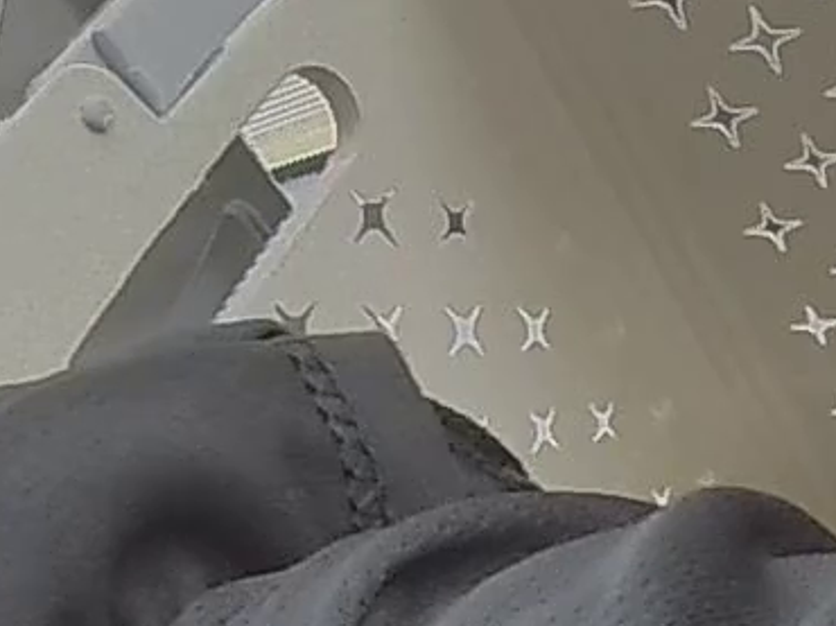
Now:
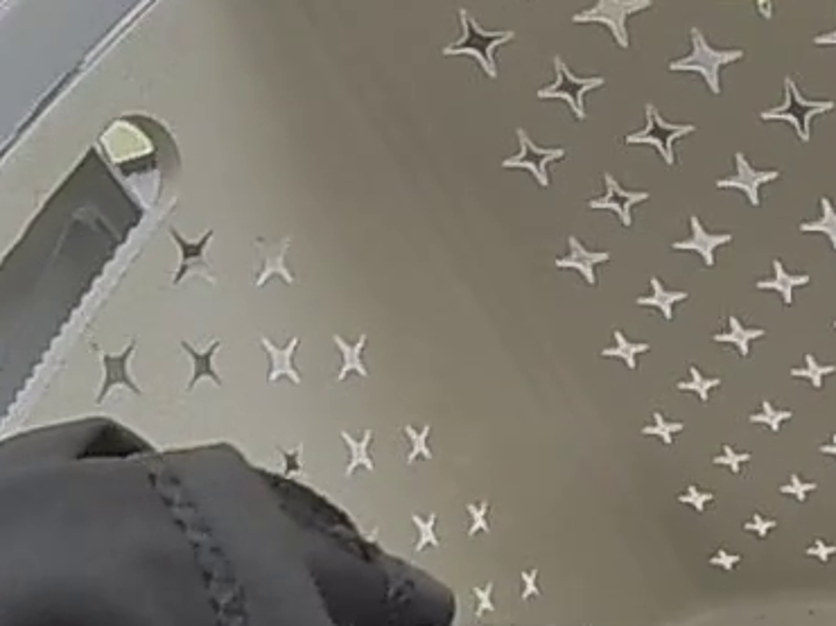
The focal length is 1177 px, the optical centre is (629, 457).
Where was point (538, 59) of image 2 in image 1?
[732, 10]
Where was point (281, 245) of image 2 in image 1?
[463, 208]
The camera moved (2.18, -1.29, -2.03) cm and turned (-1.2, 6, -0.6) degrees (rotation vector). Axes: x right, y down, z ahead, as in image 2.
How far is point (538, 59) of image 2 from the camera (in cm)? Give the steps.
In image 1: (732, 10)
Lens distortion: too large to triangulate
Estimated depth ≈ 31.6 cm
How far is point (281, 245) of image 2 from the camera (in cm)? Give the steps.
In image 1: (463, 208)
Lens distortion: too large to triangulate
Estimated depth ≈ 31.1 cm
